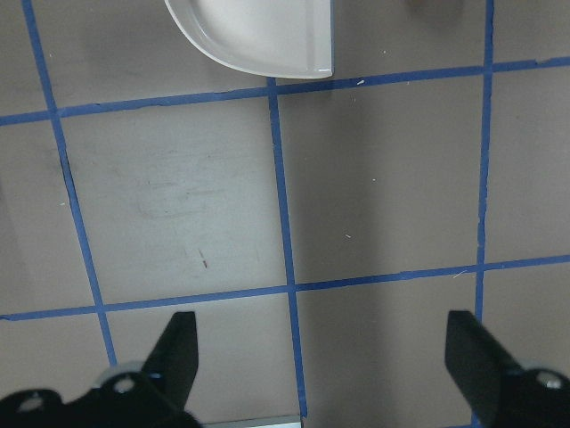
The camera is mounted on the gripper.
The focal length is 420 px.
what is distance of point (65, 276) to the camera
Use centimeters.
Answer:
I'd say 50.5 cm.
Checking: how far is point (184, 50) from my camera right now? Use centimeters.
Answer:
Roughly 44.1 cm from the viewpoint.
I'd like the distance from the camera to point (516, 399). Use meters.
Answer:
0.087 m.
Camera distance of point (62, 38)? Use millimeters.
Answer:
432 mm or so.
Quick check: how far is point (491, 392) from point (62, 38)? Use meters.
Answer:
The distance is about 0.492 m.
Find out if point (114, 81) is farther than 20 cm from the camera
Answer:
Yes.
